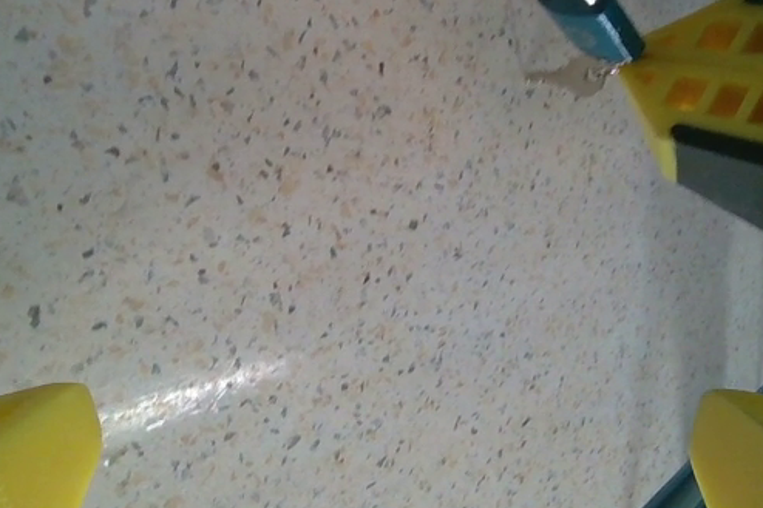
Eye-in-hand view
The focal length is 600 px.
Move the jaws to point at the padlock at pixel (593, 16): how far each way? 5.4 cm right and 4.2 cm up.
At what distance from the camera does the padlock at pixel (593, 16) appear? The padlock at pixel (593, 16) sits about 16.4 cm away.
